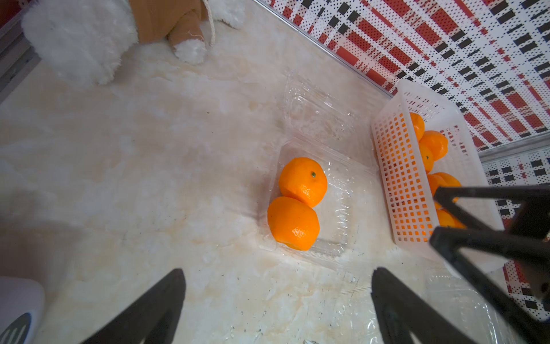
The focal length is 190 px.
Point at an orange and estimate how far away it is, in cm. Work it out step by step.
Pixel: (293, 221)
Edges: (267, 211), (318, 235)
Apparent size = sqrt((318 - 267)^2 + (235 - 211)^2) = 56 px
Actual size: about 7.4 cm
Distance = focal length * actual size / apparent size = 190 * 7.4 / 56 = 25.1 cm
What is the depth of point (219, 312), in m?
0.231
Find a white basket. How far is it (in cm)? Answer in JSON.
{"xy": [413, 216], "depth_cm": 34.5}
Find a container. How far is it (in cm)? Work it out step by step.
Pixel: (325, 129)
Edges: (307, 260), (339, 104)
Apparent size = sqrt((339 - 307)^2 + (260 - 104)^2) = 159 px
Actual size: about 31.6 cm
Distance = focal length * actual size / apparent size = 190 * 31.6 / 159 = 37.8 cm
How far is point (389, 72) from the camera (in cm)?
56.2
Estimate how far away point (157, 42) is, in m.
0.285
